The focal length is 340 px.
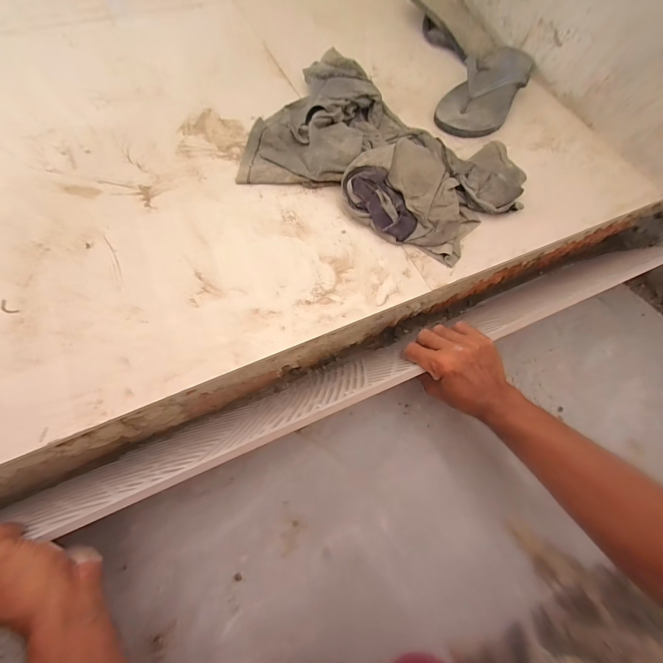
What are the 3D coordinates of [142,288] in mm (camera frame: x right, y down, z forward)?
(-228, -52, 410)

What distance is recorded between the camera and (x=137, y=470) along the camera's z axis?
396 mm

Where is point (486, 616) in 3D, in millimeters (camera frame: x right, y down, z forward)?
(178, 328, 391)

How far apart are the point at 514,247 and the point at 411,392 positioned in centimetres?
24.9

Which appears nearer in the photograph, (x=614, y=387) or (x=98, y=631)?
(x=98, y=631)

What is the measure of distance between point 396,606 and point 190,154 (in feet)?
2.173

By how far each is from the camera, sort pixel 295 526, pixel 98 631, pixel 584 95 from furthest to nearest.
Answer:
pixel 584 95 → pixel 295 526 → pixel 98 631

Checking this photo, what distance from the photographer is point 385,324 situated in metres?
0.493

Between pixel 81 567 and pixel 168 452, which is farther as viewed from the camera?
pixel 168 452

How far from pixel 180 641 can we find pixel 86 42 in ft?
3.049

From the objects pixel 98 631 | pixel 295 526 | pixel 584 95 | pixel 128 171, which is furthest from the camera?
pixel 584 95

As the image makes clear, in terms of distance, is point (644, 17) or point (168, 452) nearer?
point (168, 452)

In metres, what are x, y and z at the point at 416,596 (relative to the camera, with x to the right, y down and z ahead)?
(0.101, 0.314, 0.403)

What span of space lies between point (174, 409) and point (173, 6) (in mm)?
788

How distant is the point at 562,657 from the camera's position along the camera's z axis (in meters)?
0.506

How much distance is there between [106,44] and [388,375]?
0.762 meters

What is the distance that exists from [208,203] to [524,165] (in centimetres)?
48.1

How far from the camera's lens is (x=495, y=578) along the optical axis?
40.9cm

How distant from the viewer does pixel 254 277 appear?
16.52 inches

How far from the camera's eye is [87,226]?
1.454 feet

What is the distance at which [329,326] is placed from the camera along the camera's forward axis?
0.398m

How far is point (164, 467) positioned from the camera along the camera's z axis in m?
0.376

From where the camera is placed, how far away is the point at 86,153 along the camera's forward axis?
50.1 cm
